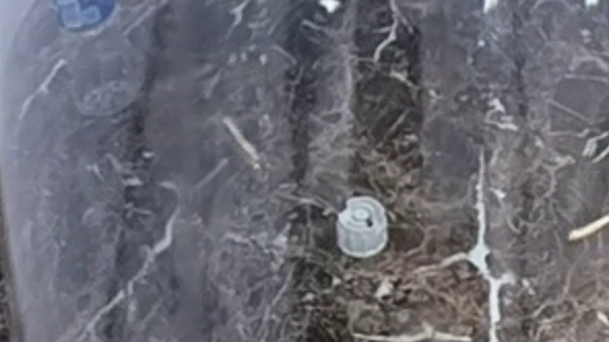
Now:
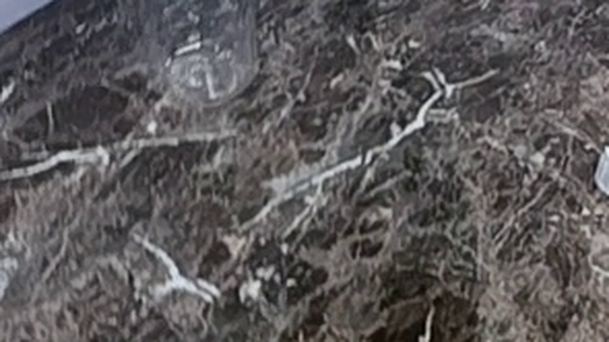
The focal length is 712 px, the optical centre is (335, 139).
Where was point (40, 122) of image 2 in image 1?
out of view
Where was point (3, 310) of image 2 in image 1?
out of view
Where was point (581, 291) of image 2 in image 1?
out of view
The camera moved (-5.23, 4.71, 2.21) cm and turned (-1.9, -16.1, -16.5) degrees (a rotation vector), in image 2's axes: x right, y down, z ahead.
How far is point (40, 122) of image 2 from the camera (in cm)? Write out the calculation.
In image 1: out of view, so can't triangulate
Depth by eye ~ 49.4 cm
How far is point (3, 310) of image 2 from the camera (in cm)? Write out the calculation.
In image 1: out of view, so can't triangulate
Depth by eye ~ 36.8 cm
